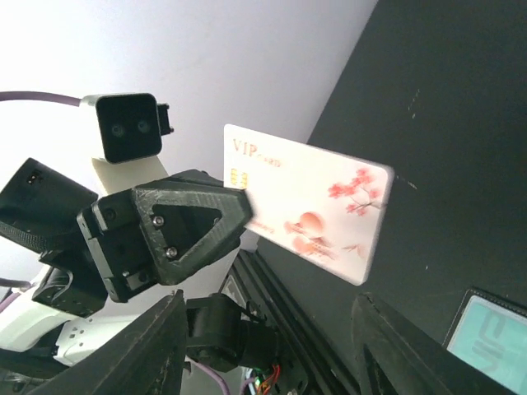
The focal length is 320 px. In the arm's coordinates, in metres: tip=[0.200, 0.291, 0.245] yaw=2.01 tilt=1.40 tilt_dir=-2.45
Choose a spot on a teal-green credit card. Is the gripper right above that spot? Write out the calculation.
Teal-green credit card: at (487, 339)
Spot straight below the gripper: right of the picture
Gap right in the picture ≈ -0.042 m
Gap up in the picture ≈ 0.062 m
Picture right, in the arm's axes = (cos(yaw), sin(yaw)) = (cos(2.01), sin(2.01)) = (-0.425, 0.905)
Picture up, in the arm's axes = (-sin(yaw), cos(yaw)) = (-0.905, -0.425)
Move = gap right × picture right + gap up × picture up = -0.042 × (-0.425, 0.905) + 0.062 × (-0.905, -0.425) = (-0.038, -0.064) m
Target = tip + move = (0.200, 0.291) + (-0.038, -0.064) = (0.162, 0.227) m
Distance to move = √((-0.038)² + (-0.064)²) = 0.074 m
Lined up (within 0.02 m)? 0.074 ≥ 0.02, so no
